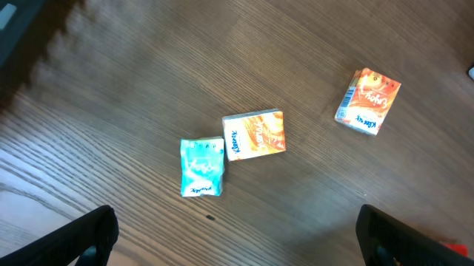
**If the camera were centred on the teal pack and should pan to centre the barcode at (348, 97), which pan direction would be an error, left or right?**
left

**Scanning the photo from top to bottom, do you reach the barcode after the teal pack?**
no

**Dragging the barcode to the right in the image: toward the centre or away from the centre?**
away from the centre

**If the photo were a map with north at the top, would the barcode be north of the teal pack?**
yes

